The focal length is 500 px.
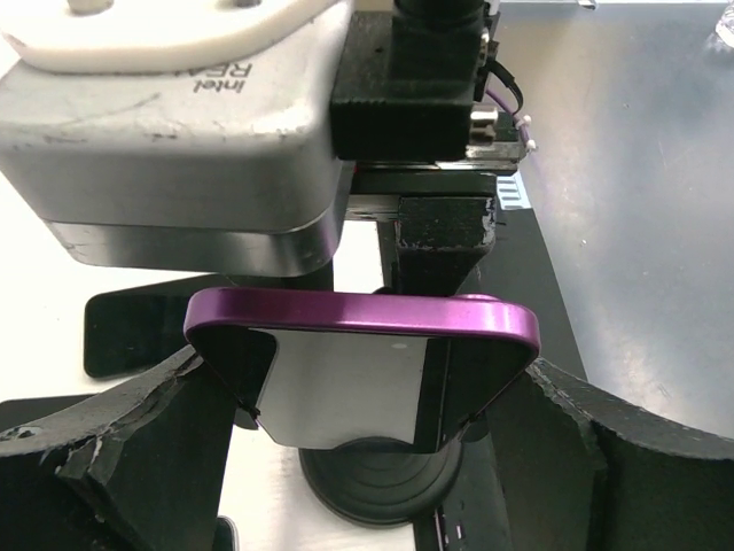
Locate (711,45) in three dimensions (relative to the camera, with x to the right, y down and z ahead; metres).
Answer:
(0.442, -0.295, 0.633)

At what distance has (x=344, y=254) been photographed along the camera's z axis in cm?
43.6

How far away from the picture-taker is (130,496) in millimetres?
78

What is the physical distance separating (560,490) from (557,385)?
0.065ft

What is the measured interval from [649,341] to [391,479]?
0.804 feet

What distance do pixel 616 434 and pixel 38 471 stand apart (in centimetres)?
7.7

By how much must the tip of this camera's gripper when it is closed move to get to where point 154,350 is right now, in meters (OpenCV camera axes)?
(-0.159, 0.037, 0.225)

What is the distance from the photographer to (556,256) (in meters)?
0.448

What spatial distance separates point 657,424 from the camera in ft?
0.263

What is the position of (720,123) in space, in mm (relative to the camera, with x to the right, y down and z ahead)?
(399, -171, 555)

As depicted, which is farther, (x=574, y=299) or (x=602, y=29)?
(x=602, y=29)

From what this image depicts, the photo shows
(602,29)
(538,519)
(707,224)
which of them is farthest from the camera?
(602,29)

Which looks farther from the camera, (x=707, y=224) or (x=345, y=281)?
(x=707, y=224)

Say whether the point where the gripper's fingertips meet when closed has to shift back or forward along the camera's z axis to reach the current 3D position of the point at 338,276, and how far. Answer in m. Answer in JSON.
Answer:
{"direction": "forward", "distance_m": 0.275}

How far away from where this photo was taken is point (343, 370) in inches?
4.43

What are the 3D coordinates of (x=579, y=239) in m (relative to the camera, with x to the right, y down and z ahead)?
(0.197, -0.033, 0.460)

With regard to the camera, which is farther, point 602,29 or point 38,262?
point 602,29

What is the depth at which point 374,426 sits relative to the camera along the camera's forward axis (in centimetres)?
14.5

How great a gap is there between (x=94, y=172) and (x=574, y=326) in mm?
405

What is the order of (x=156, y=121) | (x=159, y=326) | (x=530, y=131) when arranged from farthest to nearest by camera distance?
(x=530, y=131) → (x=159, y=326) → (x=156, y=121)

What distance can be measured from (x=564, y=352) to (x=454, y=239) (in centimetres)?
32.2

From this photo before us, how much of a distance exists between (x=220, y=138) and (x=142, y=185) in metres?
0.016

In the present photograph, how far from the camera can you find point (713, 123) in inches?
21.85

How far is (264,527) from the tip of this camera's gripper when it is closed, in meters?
0.232

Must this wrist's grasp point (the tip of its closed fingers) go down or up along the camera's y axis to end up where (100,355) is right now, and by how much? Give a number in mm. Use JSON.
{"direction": "down", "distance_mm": 40}

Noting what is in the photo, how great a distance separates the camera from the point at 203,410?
0.366 ft

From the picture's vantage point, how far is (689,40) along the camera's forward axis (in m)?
0.637
